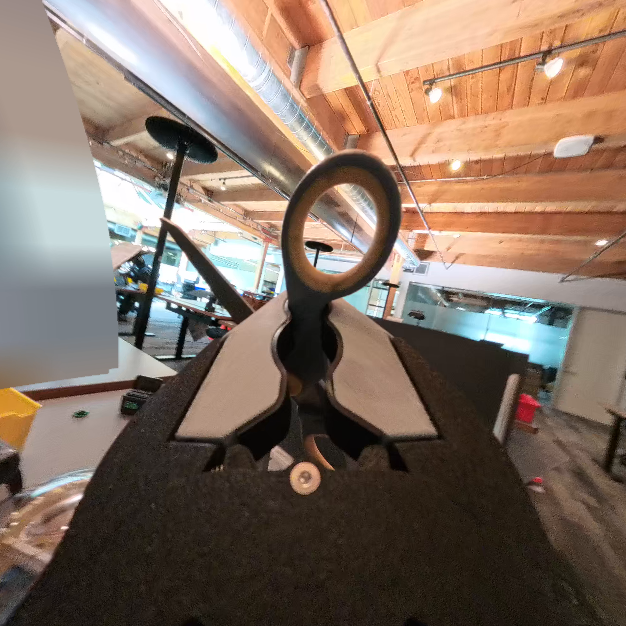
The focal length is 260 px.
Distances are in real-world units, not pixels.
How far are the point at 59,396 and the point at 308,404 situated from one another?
924mm

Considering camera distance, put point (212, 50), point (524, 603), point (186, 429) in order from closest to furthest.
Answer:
point (524, 603), point (186, 429), point (212, 50)

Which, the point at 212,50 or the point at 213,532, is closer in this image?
the point at 213,532

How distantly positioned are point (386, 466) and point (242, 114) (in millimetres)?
3319

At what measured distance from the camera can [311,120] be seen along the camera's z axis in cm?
241.1

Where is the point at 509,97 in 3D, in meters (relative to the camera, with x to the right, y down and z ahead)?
(1.877, -2.058, 2.506)

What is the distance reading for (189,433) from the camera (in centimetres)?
6.4

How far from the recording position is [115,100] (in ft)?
12.99

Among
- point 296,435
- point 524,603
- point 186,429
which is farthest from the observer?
point 296,435

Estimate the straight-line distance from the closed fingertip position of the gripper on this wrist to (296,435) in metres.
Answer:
0.39

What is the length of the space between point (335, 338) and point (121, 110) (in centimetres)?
605.7

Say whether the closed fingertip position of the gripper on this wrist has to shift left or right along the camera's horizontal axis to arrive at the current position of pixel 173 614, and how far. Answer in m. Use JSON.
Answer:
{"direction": "left", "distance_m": 0.020}

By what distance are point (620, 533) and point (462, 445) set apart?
3194 mm

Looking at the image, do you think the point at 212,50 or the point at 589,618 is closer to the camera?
the point at 589,618

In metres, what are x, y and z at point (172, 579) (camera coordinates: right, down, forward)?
(-0.021, 0.041, 0.040)

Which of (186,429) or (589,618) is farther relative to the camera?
(186,429)

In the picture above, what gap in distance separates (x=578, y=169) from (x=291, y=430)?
4.69m

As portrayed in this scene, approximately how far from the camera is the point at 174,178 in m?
1.63

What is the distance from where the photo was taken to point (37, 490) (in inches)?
10.63

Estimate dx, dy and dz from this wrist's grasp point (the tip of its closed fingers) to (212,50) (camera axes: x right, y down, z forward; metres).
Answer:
(-0.774, -1.998, 1.862)

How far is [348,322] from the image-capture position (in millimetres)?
104

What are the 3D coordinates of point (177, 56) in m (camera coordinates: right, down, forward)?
(-1.045, -1.986, 2.032)

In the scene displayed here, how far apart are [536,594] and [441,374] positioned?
377 millimetres

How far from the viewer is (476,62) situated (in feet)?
7.41

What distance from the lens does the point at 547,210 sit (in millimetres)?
4274

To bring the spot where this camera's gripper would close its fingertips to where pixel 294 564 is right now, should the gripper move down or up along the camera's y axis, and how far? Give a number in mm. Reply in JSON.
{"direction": "down", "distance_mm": 54}

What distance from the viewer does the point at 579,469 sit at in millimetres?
2810
